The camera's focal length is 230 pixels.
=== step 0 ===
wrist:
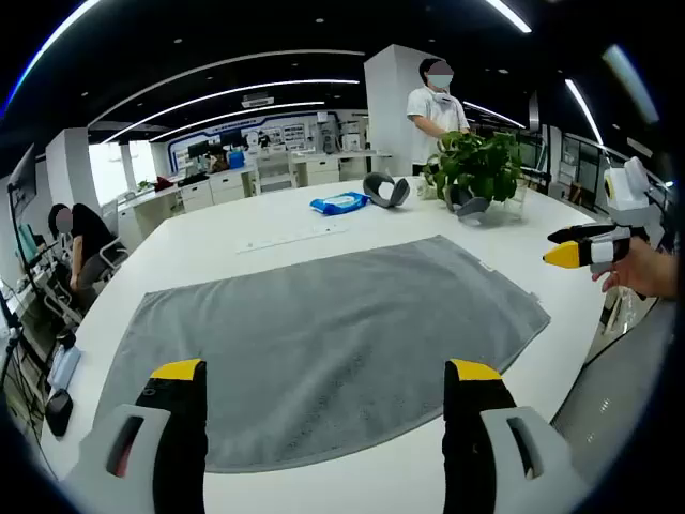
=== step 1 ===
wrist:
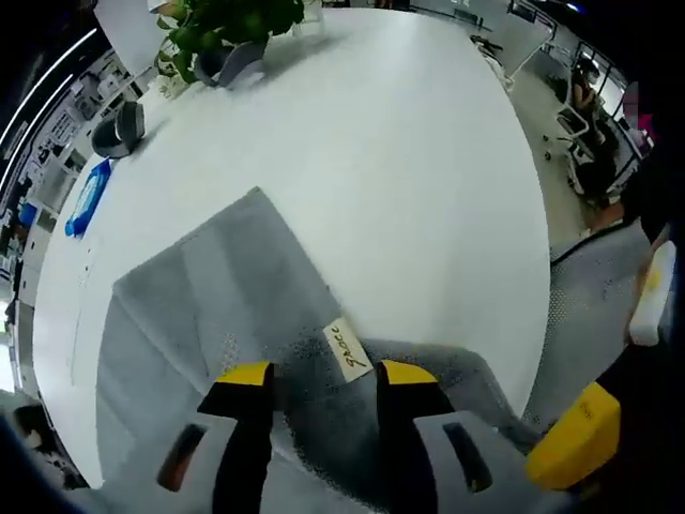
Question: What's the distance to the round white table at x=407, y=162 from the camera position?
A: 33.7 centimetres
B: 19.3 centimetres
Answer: B

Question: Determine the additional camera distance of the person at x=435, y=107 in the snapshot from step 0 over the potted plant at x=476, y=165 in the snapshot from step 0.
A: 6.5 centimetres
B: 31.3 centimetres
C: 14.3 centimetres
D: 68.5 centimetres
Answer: D

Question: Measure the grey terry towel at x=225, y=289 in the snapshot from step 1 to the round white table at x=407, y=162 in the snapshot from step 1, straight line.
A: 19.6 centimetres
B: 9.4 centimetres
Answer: A

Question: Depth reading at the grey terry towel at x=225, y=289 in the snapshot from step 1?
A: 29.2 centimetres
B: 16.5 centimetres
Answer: B

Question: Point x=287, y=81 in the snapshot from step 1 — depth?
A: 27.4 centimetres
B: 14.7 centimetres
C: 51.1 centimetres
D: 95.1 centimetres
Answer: A

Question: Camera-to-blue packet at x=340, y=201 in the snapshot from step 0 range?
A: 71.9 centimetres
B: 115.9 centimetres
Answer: A

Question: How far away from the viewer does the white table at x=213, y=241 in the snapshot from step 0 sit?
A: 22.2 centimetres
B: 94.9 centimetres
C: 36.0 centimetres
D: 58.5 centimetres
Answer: D

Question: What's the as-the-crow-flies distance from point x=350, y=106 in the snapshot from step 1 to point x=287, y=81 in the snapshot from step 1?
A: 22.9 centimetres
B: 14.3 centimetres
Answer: B

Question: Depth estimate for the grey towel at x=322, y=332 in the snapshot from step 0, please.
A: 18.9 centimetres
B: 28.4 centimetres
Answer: B

